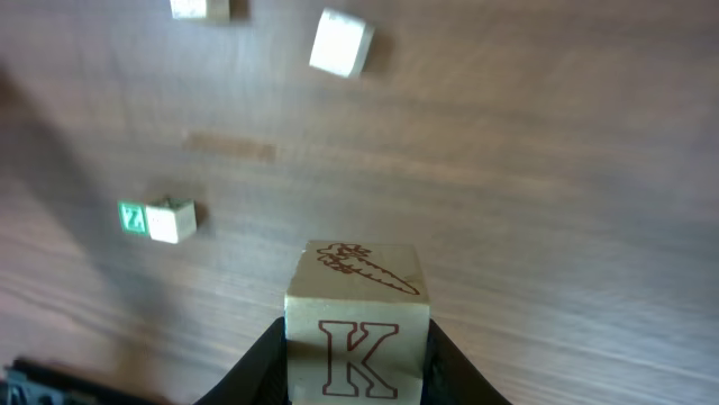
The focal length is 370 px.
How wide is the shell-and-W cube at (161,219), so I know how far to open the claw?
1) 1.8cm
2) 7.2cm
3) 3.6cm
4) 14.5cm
3
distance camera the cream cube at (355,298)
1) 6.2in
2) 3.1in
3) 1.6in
2
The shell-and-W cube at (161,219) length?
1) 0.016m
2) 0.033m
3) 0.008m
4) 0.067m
4
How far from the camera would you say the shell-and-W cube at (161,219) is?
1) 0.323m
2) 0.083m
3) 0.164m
1
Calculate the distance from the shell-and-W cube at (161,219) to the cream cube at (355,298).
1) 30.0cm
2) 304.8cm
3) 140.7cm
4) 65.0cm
1
